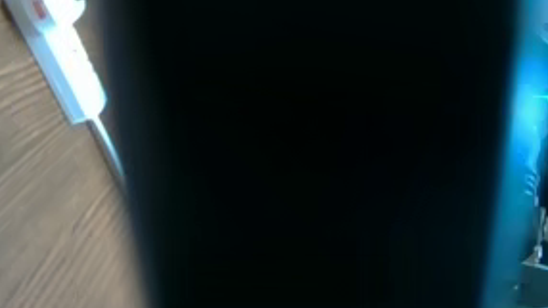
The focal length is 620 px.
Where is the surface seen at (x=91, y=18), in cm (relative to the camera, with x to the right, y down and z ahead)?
(-22.6, -17.0, 77.8)

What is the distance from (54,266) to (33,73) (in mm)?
193

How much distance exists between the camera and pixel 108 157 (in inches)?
28.61

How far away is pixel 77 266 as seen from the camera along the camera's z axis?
0.630 metres

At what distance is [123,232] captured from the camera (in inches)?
28.29

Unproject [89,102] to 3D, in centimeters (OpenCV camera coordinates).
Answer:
(-19.5, -5.6, 67.6)

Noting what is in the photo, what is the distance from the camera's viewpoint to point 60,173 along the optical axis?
0.640 metres

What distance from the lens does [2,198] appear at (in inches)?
22.07

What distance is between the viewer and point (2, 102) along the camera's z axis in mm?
589

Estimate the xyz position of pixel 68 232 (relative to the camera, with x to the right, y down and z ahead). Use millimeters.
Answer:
(-199, 75, 631)

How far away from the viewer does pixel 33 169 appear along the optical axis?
0.606 m

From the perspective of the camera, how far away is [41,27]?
62.8 centimetres

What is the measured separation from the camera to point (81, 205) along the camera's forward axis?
2.168 ft
